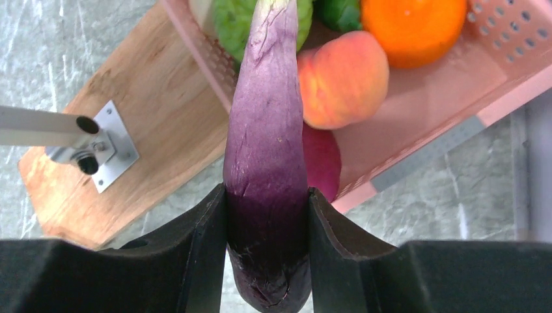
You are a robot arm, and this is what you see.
**Question:** For point (360, 95) and the eggplant at (265, 124), which is farther from the camera? Answer in a sentence. If something is missing from the image, reply "NOT_FOUND".
**Answer:** Point (360, 95) is more distant.

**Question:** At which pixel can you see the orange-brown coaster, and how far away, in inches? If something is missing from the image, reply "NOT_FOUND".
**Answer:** NOT_FOUND

